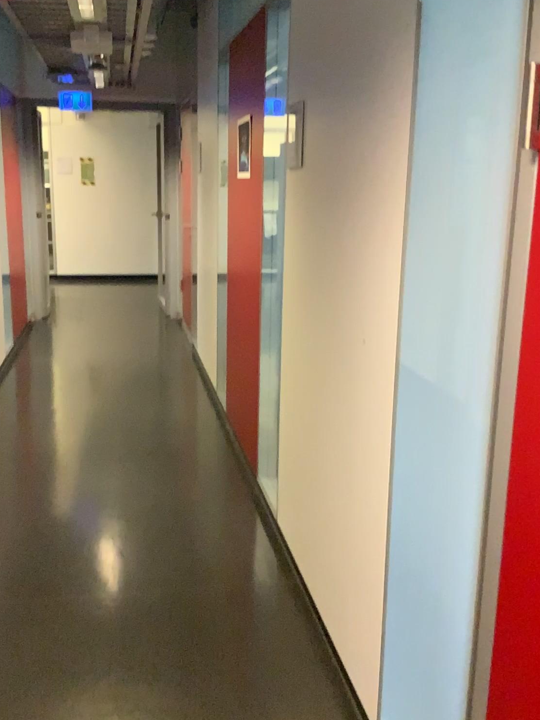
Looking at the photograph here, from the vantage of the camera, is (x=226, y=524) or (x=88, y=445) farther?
(x=88, y=445)

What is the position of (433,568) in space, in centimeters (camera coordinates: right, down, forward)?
(34, 43, 163)

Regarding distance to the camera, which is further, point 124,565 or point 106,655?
point 124,565

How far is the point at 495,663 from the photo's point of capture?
4.48 ft

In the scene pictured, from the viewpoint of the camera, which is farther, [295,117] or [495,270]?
[295,117]

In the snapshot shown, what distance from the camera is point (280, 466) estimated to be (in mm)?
3160

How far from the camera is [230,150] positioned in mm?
3795

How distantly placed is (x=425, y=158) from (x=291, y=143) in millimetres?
1168

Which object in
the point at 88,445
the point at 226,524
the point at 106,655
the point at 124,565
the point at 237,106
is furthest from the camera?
the point at 88,445

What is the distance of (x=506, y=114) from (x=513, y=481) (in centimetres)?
59

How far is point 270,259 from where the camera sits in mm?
3564

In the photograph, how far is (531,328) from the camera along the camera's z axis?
1195 mm

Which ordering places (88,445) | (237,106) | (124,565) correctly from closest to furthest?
(124,565) < (237,106) < (88,445)

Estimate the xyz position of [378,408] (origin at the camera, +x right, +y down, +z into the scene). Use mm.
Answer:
(274, 122, 1970)

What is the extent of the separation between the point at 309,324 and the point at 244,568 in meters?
0.97

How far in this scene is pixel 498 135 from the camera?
4.20 ft

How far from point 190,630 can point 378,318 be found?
1244 millimetres

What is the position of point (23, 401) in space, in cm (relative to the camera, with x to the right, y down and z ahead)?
(-156, 26, 484)

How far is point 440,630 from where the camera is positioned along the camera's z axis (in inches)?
62.0

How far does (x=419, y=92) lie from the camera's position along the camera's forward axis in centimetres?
165

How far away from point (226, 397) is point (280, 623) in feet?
5.63

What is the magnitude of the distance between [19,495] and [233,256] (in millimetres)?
1519

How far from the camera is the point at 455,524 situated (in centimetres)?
149
